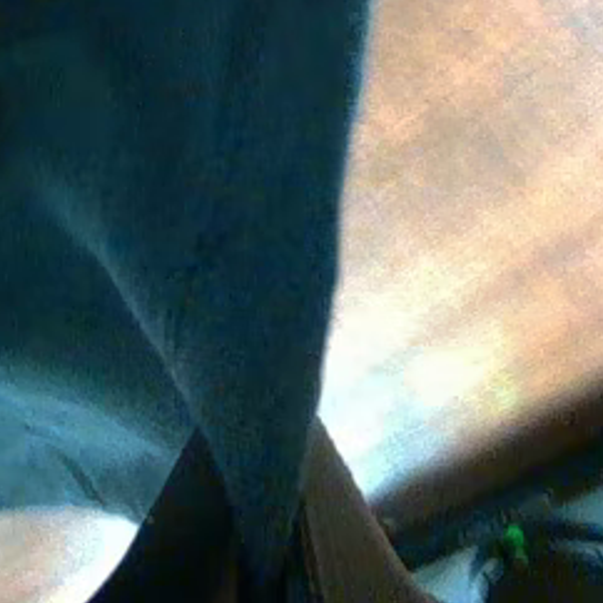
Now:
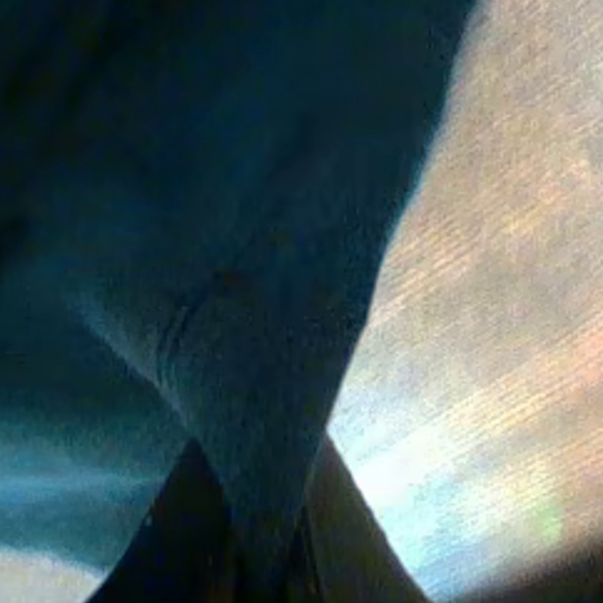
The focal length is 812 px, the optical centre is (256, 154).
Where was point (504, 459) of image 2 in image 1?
[456, 325]
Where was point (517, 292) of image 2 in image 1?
[464, 144]
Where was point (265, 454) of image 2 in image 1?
on the gripper
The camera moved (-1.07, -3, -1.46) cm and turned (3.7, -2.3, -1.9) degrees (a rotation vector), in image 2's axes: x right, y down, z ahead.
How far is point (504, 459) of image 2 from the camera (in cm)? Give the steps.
Match in image 1: (456, 325)
Lens distortion: small
With the camera's turn undone = (456, 325) rotated by (-3.7, 2.3, 1.9) degrees = (488, 390)
Shift in y = 390 - 459 = -69 px
Pixels from centre = 390 - 154 = 236 px
Depth = (focal length × move down - pixels from centre × move ahead) / shift = (812 × (-3) - 236 × (-1.46)) / (-69) = (-2436 - (-344.56)) / (-69) = -2091.44 / (-69) = 30.3 cm
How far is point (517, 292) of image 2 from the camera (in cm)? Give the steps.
Match in image 1: (464, 144)
Lens distortion: small
With the camera's turn undone = (464, 144) rotated by (-3.7, 2.3, 1.9) degrees = (499, 204)
Shift in y = 204 - 292 = -88 px
Pixels from centre = 204 - 154 = 50 px
Depth = (focal length × move down - pixels from centre × move ahead) / shift = (812 × (-3) - 50 × (-1.46)) / (-88) = (-2436 - (-73)) / (-88) = -2363 / (-88) = 26.9 cm
